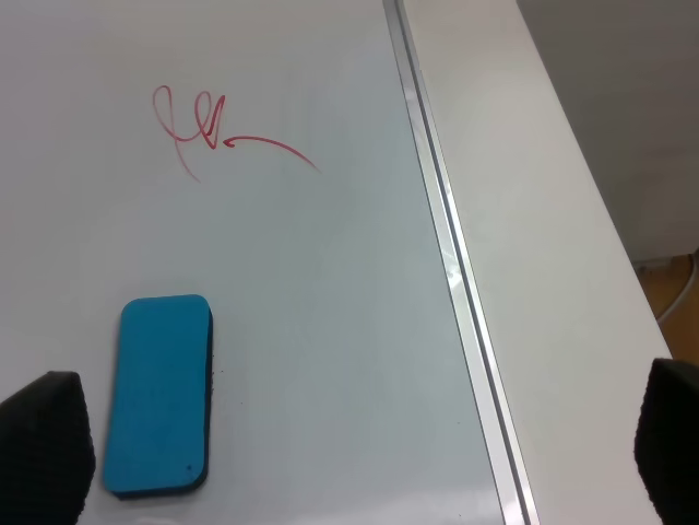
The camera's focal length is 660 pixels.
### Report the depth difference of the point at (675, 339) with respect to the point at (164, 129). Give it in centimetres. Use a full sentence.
The additional distance from the camera to the point at (675, 339), beyond the point at (164, 129), is 79.1 cm.

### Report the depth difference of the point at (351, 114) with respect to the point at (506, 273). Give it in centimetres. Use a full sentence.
The additional distance from the camera to the point at (351, 114), beyond the point at (506, 273), is 8.7 cm.

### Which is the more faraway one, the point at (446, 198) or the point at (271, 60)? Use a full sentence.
Checking the point at (446, 198) against the point at (271, 60), the farther from the camera turns out to be the point at (271, 60).

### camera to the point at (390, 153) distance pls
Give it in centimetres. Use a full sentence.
In this image, the depth of the point at (390, 153) is roughly 51.8 cm.

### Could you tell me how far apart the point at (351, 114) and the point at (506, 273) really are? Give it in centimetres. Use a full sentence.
Measured point to point, the point at (351, 114) and the point at (506, 273) are 18.9 cm apart.

